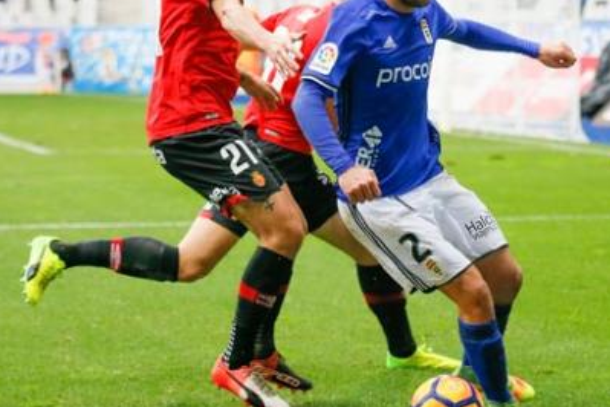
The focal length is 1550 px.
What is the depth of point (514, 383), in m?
6.309
